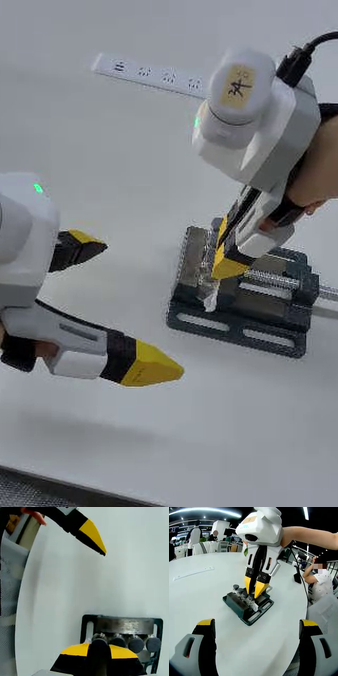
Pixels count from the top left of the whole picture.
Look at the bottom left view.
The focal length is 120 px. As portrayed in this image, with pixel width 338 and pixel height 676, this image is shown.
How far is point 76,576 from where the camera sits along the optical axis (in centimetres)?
21.6

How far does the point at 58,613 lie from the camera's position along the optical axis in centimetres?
21.0

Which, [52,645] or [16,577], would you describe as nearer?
[52,645]

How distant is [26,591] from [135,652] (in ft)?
0.775

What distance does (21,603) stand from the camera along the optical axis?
239 millimetres

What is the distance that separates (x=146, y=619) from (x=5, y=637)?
0.314 metres

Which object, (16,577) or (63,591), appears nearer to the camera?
(63,591)

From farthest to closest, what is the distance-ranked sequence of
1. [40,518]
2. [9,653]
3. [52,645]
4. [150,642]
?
[9,653] → [52,645] → [40,518] → [150,642]

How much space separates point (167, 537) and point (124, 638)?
220 mm

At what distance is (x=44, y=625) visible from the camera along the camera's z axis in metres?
0.212

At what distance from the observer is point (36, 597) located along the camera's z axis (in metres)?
0.231

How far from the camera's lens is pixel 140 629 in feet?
0.442

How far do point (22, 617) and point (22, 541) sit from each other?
4.567ft

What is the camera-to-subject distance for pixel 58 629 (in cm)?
20.4

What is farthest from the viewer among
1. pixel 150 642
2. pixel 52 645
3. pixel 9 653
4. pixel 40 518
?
pixel 9 653

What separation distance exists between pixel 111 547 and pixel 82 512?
5.34 inches

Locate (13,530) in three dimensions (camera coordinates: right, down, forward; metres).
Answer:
(-0.915, -0.743, 1.168)

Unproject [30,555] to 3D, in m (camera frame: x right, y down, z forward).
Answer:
(-0.134, -0.086, 0.263)

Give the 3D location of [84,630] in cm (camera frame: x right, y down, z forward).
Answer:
(-0.1, 6.4, 18.9)

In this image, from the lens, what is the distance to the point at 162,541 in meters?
0.189

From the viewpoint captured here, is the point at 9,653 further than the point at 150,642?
Yes

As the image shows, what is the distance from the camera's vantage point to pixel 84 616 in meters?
0.193

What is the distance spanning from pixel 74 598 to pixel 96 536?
0.116m
